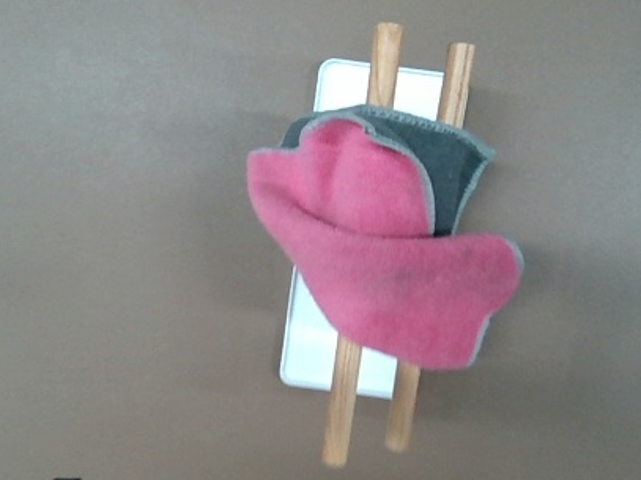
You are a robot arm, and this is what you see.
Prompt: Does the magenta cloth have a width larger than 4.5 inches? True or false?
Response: false

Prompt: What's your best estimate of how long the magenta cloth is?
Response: ~6.9 inches

